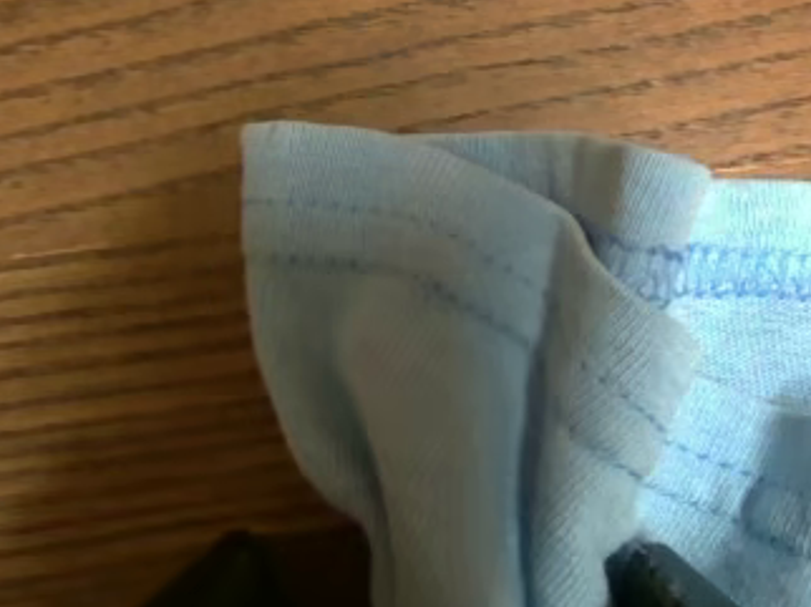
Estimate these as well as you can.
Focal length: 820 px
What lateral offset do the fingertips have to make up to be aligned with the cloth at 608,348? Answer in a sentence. The lateral shift required before the jaws line up with the cloth at 608,348 is 0.7 inches right.
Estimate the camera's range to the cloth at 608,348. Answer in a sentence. From the viewpoint of this photo, the cloth at 608,348 is 3.7 inches away.
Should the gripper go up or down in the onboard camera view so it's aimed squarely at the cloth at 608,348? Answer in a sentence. Going by the hand-eye camera, the hand must shift toward the cloth at 608,348 up.
